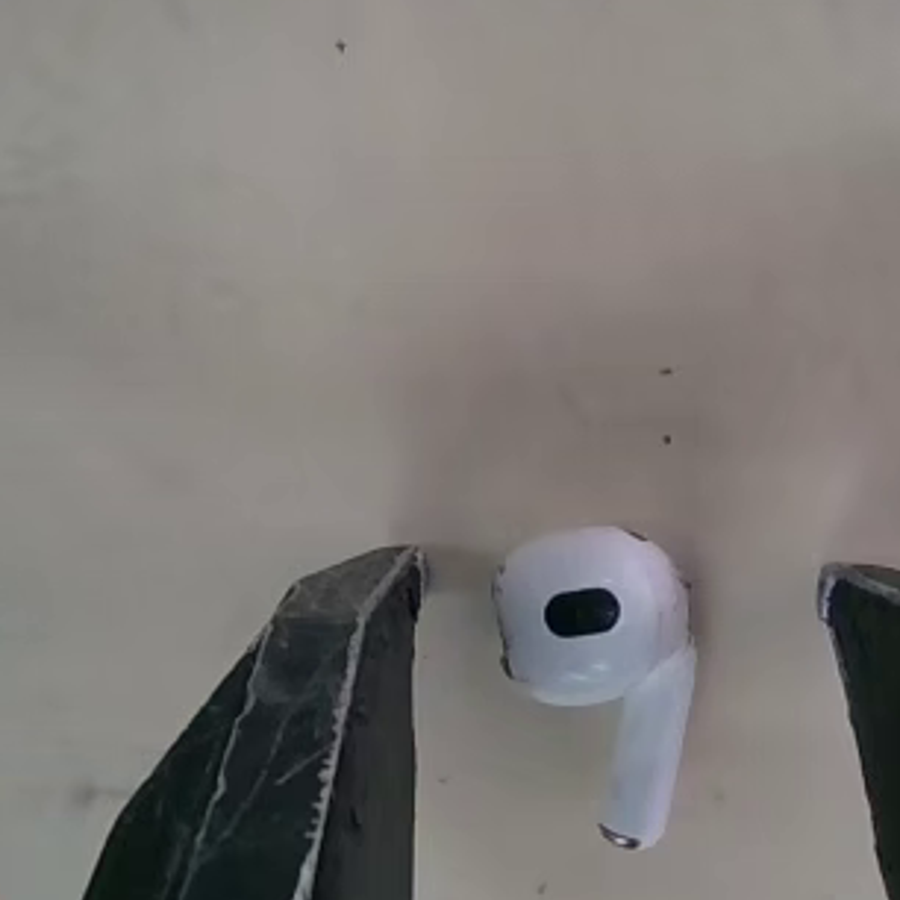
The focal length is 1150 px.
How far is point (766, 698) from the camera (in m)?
0.105
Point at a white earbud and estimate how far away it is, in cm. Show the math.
Pixel: (589, 601)
Edges: (535, 699), (692, 677)
Size in pixels = sqrt((692 - 535)^2 + (699 - 677)^2) = 159 px
Actual size ≈ 1.4 cm
Depth = focal length * actual size / size in pixels = 1150 * 1.4 / 159 = 10.1 cm
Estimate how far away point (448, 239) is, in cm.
9.3
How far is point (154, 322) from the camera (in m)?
0.095
